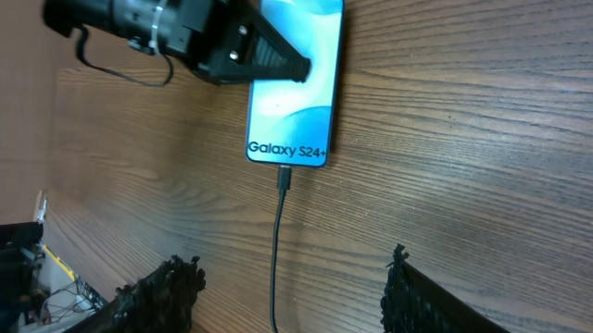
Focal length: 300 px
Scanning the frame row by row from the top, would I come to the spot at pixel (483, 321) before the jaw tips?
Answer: no
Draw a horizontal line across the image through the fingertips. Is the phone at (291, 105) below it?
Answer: no
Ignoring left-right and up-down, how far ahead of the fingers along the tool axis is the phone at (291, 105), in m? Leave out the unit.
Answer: 0.201
